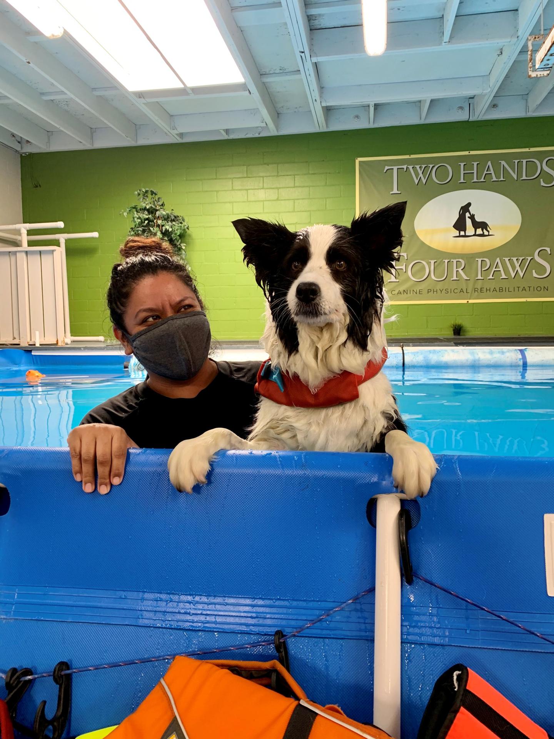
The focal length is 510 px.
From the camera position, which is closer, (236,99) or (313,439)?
(313,439)

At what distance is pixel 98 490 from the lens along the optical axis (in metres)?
1.08

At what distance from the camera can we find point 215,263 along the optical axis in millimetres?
8289

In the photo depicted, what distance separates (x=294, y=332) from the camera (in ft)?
5.09

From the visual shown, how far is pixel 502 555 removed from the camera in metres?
0.94

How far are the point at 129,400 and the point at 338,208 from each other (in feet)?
22.7

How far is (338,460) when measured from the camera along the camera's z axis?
1015 millimetres

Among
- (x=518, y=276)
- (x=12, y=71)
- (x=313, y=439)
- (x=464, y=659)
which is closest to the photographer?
(x=464, y=659)

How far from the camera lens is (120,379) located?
555cm

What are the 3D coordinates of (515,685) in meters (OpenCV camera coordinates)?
(0.42, 0.56, 0.90)

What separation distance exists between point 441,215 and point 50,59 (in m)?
5.62

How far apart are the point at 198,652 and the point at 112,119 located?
8.07 meters

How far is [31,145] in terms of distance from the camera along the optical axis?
8.55 m

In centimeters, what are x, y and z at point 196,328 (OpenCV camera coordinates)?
(-26, -13, 167)

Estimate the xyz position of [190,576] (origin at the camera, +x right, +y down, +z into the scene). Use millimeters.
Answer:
(-174, 418, 1033)

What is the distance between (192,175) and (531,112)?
202 inches

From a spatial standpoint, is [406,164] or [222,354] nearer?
[222,354]

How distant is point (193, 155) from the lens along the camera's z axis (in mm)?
8266

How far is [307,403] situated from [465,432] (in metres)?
1.97

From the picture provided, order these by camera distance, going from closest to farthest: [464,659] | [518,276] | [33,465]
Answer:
[464,659]
[33,465]
[518,276]

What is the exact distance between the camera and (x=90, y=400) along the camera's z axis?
433cm

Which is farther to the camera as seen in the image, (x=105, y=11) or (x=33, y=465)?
(x=105, y=11)

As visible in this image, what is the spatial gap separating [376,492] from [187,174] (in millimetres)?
8213
